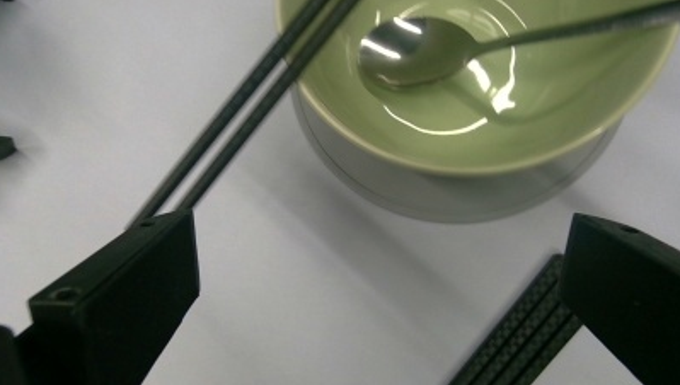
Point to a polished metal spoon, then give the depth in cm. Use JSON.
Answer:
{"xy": [414, 50], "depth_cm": 15.5}

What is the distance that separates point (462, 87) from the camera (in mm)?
165

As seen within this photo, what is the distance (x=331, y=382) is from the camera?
16.9cm

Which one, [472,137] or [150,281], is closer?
[150,281]

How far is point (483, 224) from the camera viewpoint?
169mm

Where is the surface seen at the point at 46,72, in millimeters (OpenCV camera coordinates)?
(-167, -69, 210)

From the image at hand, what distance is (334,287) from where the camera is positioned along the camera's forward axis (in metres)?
0.17

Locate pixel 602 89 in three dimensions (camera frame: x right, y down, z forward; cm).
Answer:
(8.6, -3.4, 12.0)

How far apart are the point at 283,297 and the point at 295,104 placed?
0.10 meters

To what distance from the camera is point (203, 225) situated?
0.19 m

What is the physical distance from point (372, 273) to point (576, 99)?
0.11 m

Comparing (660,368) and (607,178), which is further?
(607,178)

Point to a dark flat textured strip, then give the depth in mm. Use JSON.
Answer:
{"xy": [513, 343], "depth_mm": 158}

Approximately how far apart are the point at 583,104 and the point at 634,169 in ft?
0.21

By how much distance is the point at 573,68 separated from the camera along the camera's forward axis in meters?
0.14

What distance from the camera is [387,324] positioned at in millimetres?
169

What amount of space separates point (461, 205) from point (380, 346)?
0.07 m

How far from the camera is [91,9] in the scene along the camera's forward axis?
21.1 centimetres
